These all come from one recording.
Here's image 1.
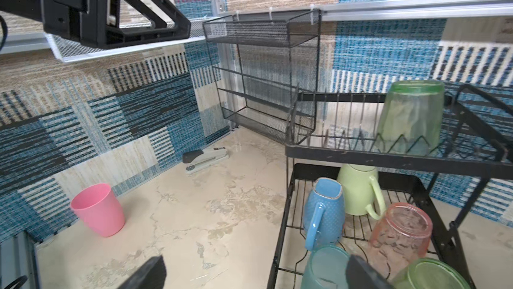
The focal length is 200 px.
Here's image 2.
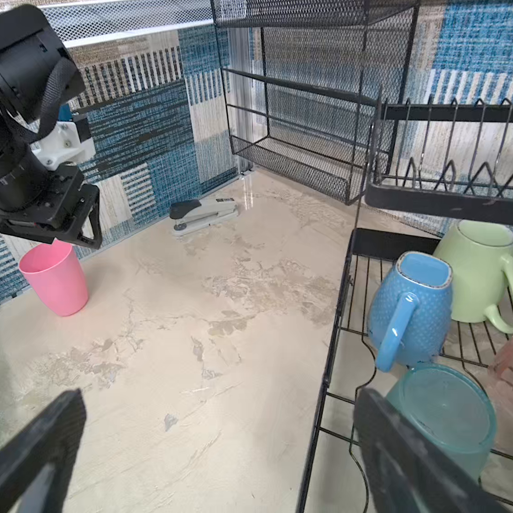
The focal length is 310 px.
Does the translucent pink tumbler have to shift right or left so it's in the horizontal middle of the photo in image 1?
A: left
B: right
A
